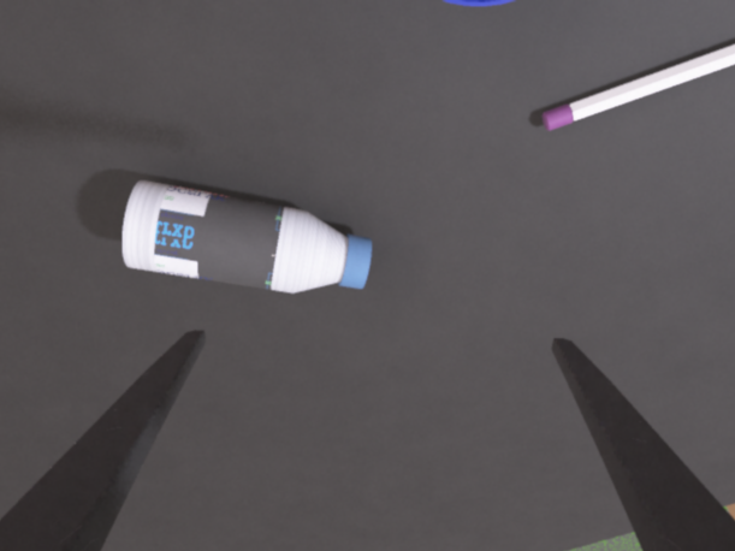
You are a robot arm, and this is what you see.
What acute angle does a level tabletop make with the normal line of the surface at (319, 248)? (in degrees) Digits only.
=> 36
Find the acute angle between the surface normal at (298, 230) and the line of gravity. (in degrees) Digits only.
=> 68
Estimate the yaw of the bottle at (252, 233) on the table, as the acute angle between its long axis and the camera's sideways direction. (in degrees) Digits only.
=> 13
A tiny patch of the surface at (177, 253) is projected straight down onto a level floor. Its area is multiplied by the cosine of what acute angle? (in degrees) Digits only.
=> 10
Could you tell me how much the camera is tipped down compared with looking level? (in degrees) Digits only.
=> 49
